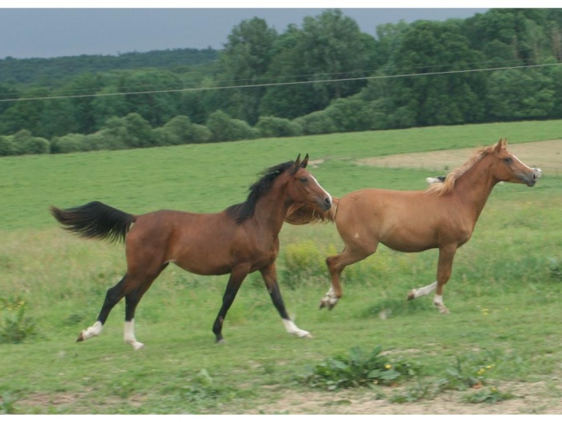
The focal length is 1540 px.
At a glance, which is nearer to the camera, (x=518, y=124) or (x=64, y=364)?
(x=64, y=364)

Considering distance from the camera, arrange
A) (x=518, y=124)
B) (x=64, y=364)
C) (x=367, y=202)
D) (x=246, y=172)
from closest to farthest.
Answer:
(x=64, y=364) → (x=367, y=202) → (x=246, y=172) → (x=518, y=124)

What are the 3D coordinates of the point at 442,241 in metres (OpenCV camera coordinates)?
(2.14, 0.40, 20.47)

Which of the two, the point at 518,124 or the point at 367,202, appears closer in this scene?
the point at 367,202

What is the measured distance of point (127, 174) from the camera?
60314 mm

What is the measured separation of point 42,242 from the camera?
35.5m

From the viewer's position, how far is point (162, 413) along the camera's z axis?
12.9m

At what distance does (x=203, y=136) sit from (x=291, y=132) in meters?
4.22

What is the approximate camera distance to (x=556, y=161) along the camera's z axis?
56.0m

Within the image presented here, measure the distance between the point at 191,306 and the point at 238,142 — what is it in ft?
157

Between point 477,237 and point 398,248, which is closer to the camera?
point 398,248

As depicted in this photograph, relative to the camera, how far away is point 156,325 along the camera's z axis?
70.0 ft

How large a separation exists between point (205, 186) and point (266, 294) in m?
30.9

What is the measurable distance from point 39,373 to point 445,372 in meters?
4.13

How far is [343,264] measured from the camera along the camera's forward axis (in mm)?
20390

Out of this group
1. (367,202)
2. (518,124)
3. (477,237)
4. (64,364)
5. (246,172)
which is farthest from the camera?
(518,124)

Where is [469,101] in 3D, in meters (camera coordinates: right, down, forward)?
(9.35, -5.43, 76.69)

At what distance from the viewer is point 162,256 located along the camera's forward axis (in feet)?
57.0

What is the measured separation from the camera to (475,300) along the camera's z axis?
2156 cm

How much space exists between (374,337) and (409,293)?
387cm

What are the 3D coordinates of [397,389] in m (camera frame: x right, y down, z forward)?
(1.05, 1.61, 13.89)

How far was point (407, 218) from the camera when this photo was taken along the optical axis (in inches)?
803

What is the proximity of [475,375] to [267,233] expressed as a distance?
420 centimetres
